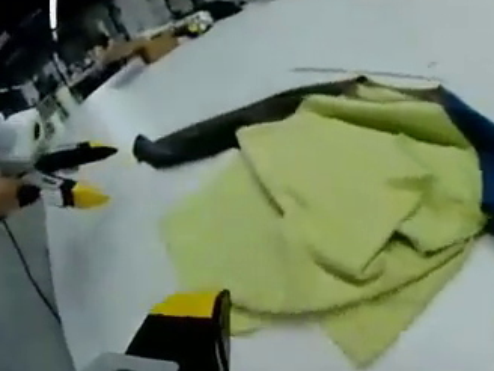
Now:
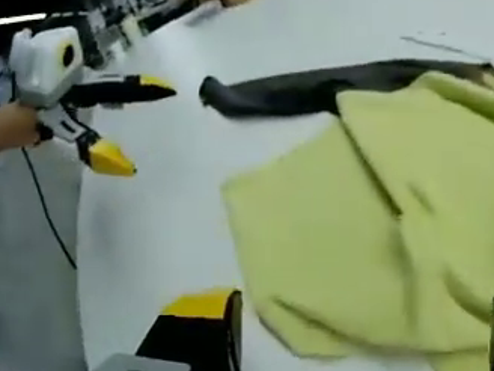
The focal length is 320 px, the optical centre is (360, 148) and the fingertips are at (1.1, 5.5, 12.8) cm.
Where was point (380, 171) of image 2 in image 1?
[268, 185]
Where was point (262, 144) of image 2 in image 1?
[185, 183]
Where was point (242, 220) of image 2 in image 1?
[175, 246]
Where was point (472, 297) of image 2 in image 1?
[338, 266]
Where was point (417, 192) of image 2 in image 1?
[294, 194]
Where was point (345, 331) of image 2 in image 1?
[256, 309]
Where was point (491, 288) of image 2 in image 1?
[352, 257]
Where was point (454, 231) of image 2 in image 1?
[323, 219]
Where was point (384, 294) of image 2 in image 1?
[279, 277]
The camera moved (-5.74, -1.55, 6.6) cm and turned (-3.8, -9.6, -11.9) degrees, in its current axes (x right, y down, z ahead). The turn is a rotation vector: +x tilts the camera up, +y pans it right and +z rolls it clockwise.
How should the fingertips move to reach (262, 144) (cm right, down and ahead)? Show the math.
In image 1: (185, 183)
Lens distortion: too large to triangulate
Depth by eye ~ 34.0 cm
Right of the camera ~ -10.7 cm
Down from the camera ~ -0.5 cm
From the fingertips = (right, down, depth) - fingertips = (-10.7, -0.5, 34.0) - (1.1, 5.5, 12.8) = (-11.8, -6.0, 21.2) cm
Between the fingers? no
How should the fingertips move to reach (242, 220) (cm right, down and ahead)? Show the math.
In image 1: (175, 246)
Lens distortion: too large to triangulate
Depth by eye ~ 25.7 cm
Right of the camera ~ -10.1 cm
Down from the camera ~ 6.2 cm
From the fingertips = (right, down, depth) - fingertips = (-10.1, 6.2, 25.7) - (1.1, 5.5, 12.8) = (-11.2, 0.7, 12.9) cm
Between the fingers? no
